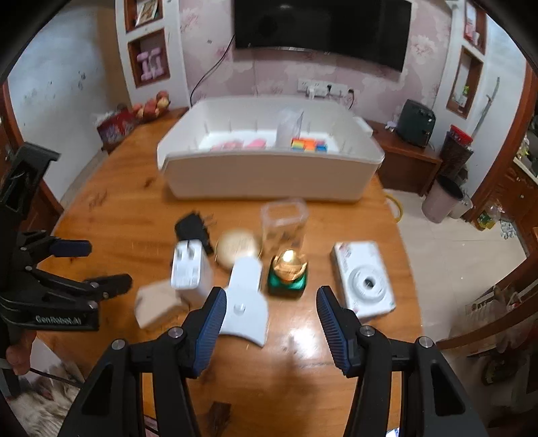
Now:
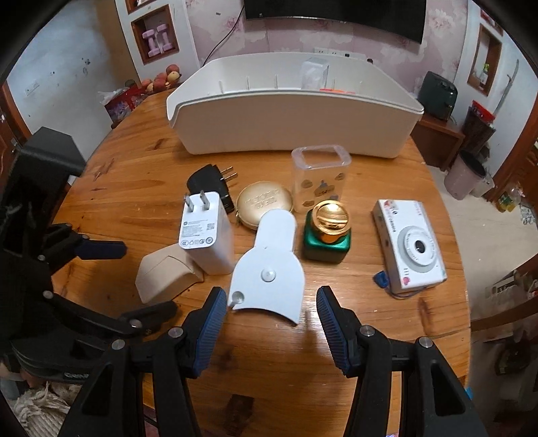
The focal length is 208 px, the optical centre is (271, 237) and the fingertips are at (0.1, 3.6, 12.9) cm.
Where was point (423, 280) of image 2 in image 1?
[370, 311]
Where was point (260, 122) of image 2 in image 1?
[237, 176]
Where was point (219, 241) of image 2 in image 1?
[201, 283]
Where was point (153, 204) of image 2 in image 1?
[145, 243]
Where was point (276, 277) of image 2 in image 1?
[245, 310]
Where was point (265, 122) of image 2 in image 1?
[241, 176]
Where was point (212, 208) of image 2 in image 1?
[196, 256]
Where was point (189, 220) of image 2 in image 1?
[179, 265]
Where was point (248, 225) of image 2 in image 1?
[225, 267]
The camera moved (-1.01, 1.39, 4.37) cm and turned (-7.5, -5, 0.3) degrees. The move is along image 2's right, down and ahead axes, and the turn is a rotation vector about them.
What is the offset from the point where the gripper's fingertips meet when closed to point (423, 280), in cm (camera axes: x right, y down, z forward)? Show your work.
In image 1: (370, 311)
Lens distortion: too large to triangulate
Depth by eye ≈ 13.4 cm
Right of the camera ≈ 12.4 cm
Down from the camera ≈ 3.5 cm
Offset = (right, down, depth) - fingertips = (12.4, 3.5, 13.4) - (0.1, 3.6, 12.9) = (12.3, -0.1, 0.5) cm
Is that point where the fingertips would close? no
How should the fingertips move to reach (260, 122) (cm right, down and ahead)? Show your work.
In image 1: (237, 176)
Lens distortion: too large to triangulate
Depth by eye ≈ 19.9 cm
Right of the camera ≈ -1.2 cm
Down from the camera ≈ -12.4 cm
Offset = (right, down, depth) - fingertips = (-1.2, -12.4, 19.9) - (0.1, 3.6, 12.9) = (-1.3, -16.0, 7.0) cm
Is that point where the fingertips would close? no
